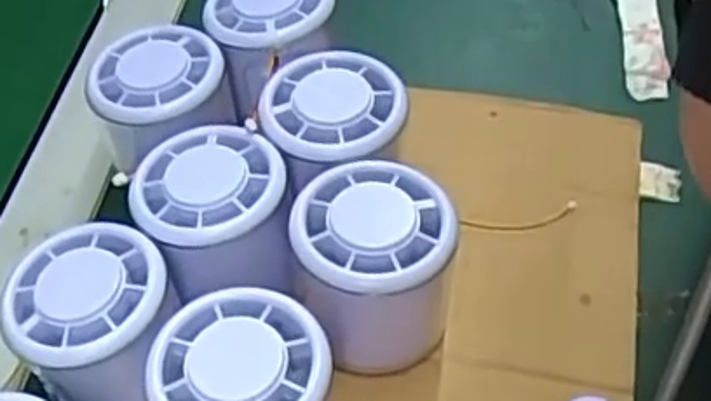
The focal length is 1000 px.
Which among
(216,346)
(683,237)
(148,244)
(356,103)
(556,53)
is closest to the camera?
(216,346)

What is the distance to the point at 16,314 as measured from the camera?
33.6cm

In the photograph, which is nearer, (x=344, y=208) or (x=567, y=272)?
(x=344, y=208)

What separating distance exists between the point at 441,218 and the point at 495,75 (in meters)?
0.176

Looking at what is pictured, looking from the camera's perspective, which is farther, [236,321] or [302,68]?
[302,68]

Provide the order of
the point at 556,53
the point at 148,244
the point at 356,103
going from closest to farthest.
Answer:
the point at 148,244
the point at 356,103
the point at 556,53

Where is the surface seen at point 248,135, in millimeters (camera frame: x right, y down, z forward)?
(-40, -25, 374)

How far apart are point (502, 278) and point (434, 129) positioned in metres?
0.088

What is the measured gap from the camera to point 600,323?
1.288ft

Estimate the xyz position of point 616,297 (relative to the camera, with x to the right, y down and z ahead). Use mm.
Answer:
(101, 37, 400)

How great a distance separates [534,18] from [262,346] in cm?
27.3

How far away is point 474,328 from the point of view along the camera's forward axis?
0.384m

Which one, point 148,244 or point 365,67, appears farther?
point 365,67

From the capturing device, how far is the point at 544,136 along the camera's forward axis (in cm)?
45.1

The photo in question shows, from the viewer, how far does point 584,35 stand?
49.6cm

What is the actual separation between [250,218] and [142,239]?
0.127 ft

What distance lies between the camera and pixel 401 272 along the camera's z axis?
0.332 metres

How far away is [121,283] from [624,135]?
23.7cm

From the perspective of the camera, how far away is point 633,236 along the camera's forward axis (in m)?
0.417

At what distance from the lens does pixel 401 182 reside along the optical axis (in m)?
0.358

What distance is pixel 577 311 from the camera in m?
0.395

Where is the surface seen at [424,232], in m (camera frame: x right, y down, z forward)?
(0.023, 0.011, 0.345)

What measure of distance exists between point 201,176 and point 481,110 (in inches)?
6.04
